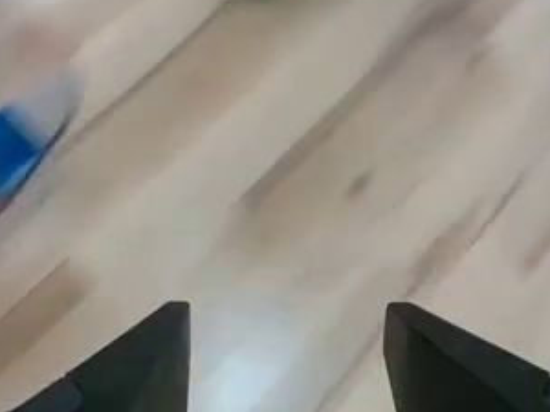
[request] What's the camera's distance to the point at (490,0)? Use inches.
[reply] 18.1
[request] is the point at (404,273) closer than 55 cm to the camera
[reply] Yes.
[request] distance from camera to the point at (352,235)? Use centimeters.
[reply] 38.1
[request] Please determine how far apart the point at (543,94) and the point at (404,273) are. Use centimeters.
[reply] 18.5
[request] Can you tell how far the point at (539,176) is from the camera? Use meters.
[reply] 0.437
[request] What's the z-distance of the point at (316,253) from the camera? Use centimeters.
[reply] 37.1
